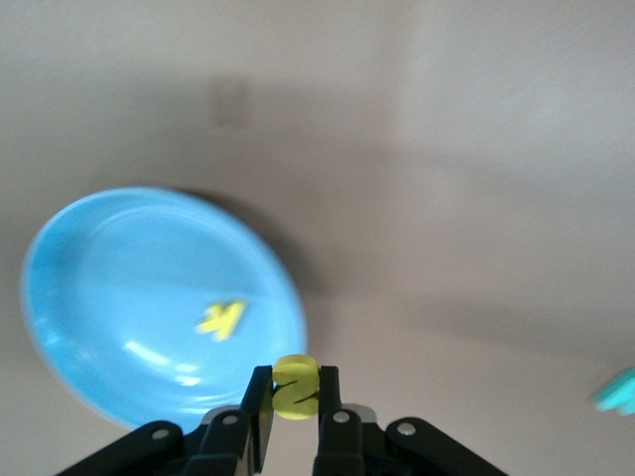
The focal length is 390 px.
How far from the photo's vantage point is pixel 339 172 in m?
0.237

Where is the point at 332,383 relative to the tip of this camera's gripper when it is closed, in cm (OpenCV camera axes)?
(1.5, -0.9, -2.0)

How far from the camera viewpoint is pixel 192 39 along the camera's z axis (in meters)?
0.220

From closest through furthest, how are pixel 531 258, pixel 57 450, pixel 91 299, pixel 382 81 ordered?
pixel 382 81 → pixel 531 258 → pixel 91 299 → pixel 57 450

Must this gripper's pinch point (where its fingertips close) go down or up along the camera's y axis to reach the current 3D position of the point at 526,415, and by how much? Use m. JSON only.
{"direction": "down", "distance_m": 0.066}

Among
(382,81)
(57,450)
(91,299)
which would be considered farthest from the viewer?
(57,450)

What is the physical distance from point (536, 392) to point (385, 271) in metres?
0.145

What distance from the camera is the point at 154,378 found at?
11.98 inches

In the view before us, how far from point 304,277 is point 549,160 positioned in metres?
0.166

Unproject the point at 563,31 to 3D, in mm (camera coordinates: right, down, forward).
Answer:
(126, -110, 199)

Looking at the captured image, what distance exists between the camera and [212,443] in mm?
104

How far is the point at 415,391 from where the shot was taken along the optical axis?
0.287 meters

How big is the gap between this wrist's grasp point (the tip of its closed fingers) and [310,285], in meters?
0.107

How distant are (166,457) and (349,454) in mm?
51

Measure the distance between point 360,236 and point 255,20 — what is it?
0.140 meters

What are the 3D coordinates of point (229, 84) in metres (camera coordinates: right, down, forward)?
(-0.054, -0.093, 0.227)

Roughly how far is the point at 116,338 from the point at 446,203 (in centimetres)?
26.2

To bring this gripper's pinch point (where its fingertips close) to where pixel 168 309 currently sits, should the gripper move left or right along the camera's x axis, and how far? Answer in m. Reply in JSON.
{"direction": "left", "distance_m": 0.102}

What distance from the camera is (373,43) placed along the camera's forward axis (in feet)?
0.691

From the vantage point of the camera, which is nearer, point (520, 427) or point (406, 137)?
point (406, 137)

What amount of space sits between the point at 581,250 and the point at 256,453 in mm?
224

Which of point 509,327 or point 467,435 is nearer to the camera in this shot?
point 509,327

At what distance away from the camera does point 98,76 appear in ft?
0.766

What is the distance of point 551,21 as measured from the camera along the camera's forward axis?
19.8 cm

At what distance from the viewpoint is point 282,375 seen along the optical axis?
0.150 m

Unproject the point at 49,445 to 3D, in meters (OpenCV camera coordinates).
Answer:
(-0.251, 0.188, 0.353)

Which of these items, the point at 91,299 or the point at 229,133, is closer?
the point at 229,133
